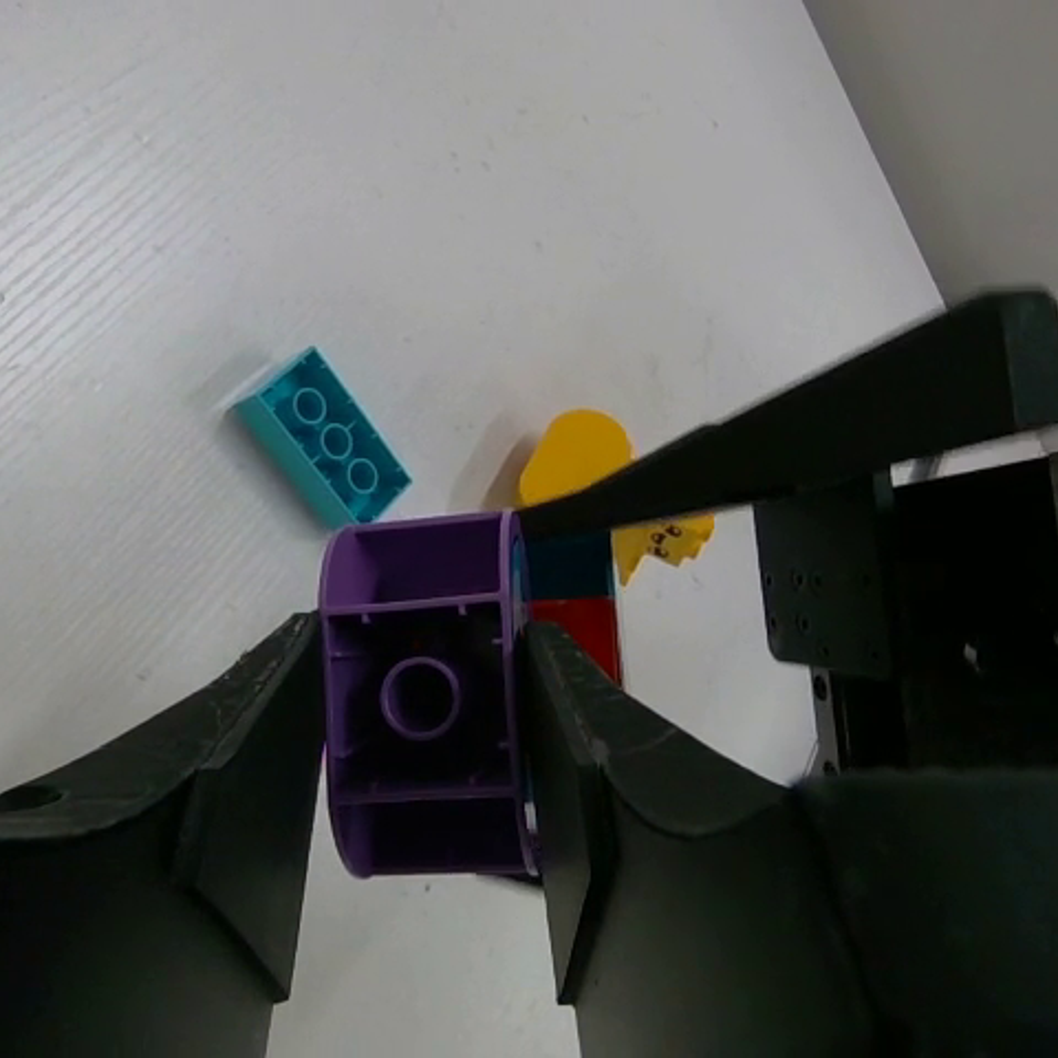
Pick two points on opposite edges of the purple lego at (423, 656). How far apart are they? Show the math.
Real span ≈ 6.0 cm
Edge pixels: (419, 521), (430, 871)
Apparent span = sqrt((430 - 419)^2 + (871 - 521)^2) = 350 px
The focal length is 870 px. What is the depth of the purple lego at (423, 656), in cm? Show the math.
Distance from the camera = focal length * real span / apparent span = 870 * 6.0 / 350 = 14.9 cm
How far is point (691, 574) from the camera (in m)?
0.474
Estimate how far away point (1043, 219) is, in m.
0.681
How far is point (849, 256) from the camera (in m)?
0.624
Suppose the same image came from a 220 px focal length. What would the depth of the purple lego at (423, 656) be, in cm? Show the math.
Distance from the camera = focal length * real span / apparent span = 220 * 6.0 / 350 = 3.8 cm
